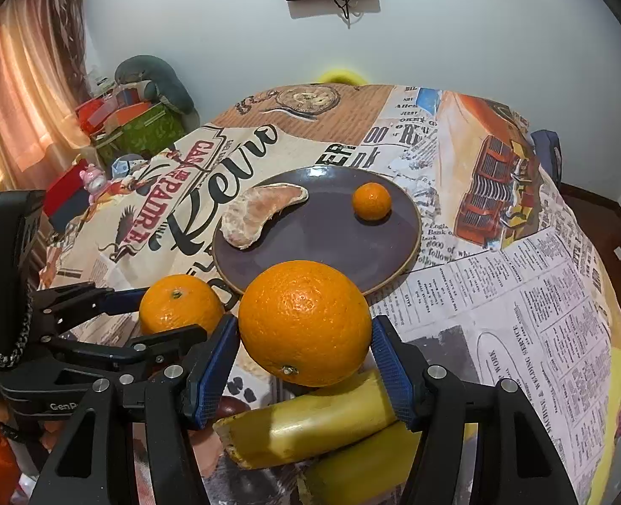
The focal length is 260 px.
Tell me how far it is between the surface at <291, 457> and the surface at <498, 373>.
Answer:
~14.8 cm
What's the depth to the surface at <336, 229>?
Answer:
~24.7 cm
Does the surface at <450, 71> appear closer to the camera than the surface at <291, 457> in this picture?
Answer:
No
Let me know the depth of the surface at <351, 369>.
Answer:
~10.5 cm
